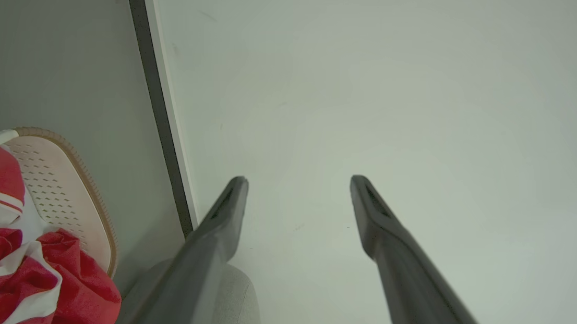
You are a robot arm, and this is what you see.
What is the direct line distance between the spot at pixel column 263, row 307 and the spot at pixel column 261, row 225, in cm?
It's about 46.2cm.
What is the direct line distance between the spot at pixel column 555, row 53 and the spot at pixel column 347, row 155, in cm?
It's about 52.2cm.
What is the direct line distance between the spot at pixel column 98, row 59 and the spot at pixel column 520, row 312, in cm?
It's about 158.7cm.
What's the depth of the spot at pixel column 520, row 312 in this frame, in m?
Close to 0.917m.
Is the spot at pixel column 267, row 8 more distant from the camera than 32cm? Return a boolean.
true
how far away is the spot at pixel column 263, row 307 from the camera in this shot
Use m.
About 1.096m from the camera.
